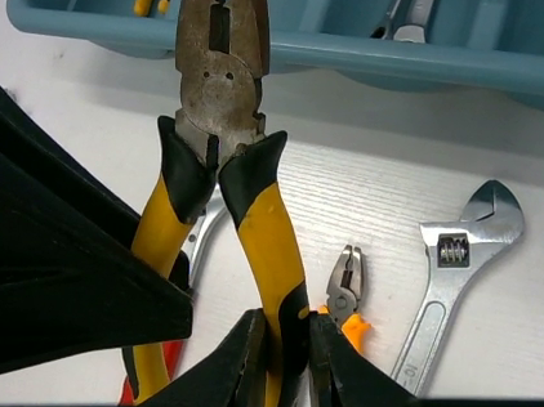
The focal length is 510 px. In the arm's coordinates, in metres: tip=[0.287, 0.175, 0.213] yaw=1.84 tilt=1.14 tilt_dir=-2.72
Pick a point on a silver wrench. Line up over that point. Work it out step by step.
Silver wrench: pixel (462, 246)
Where the gripper would land: (286, 322)
Offset right in the picture ≈ 0.051 m
Offset up in the picture ≈ 0.070 m
Picture right, in the arm's axes = (cos(yaw), sin(yaw)) = (cos(1.84), sin(1.84)) = (-0.266, 0.964)
Picture up, in the arm's axes = (-sin(yaw), cos(yaw)) = (-0.964, -0.266)
Move = offset right · picture right + offset up · picture up = 0.051 · (-0.266, 0.964) + 0.070 · (-0.964, -0.266) = (-0.081, 0.031) m
New position = tip + move = (0.287, 0.175) + (-0.081, 0.031) = (0.206, 0.206) m
Distance to move = √((-0.081)² + 0.031²) = 0.087 m
Lined up to begin with (within 0.02 m)? 0.087 ≥ 0.02, so no
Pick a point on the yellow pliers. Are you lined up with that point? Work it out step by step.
Yellow pliers: pixel (215, 141)
Where the gripper would land: (286, 322)
Offset right in the picture ≈ -0.005 m
Offset up in the picture ≈ 0.040 m
Picture right, in the arm's axes = (cos(yaw), sin(yaw)) = (cos(1.84), sin(1.84)) = (-0.266, 0.964)
Picture up, in the arm's axes = (-sin(yaw), cos(yaw)) = (-0.964, -0.266)
Move = offset right · picture right + offset up · picture up = -0.005 · (-0.266, 0.964) + 0.040 · (-0.964, -0.266) = (-0.037, -0.015) m
New position = tip + move = (0.287, 0.175) + (-0.037, -0.015) = (0.250, 0.160) m
Distance to move = √((-0.037)² + (-0.015)²) = 0.040 m
Lined up (within 0.02 m)? 0.040 ≥ 0.02, so no
